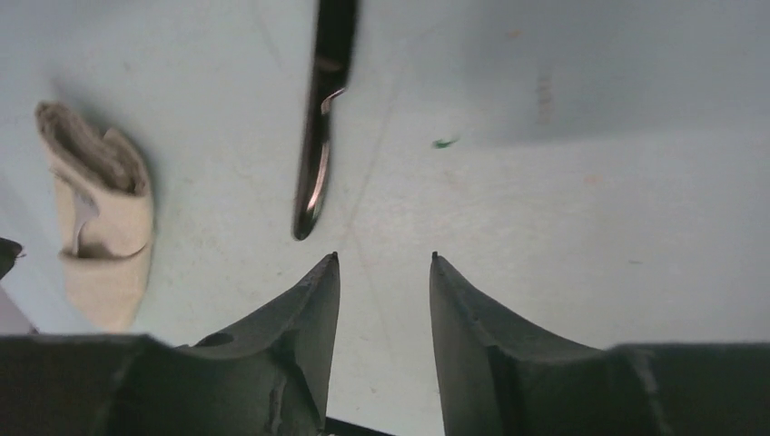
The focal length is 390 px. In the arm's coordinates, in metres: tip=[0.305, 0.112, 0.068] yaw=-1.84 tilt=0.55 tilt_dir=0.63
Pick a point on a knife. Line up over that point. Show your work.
Knife: pixel (330, 35)
Where the gripper would land: (435, 196)
Offset right in the image ≈ -0.053 m
Offset up in the image ≈ 0.071 m
Image right, in the arm's axes = (cos(yaw), sin(yaw)) = (cos(-1.84), sin(-1.84)) = (-0.266, -0.964)
Image up, in the arm's axes = (-sin(yaw), cos(yaw)) = (0.964, -0.266)
Move = offset right × image right + offset up × image up = -0.053 × (-0.266, -0.964) + 0.071 × (0.964, -0.266) = (0.083, 0.032) m
New position = tip + move = (0.305, 0.112) + (0.083, 0.032) = (0.388, 0.144) m
Length of the move = √(0.083² + 0.032²) = 0.089 m
Lined up before the move (within 0.02 m)? 0.089 ≥ 0.02, so no
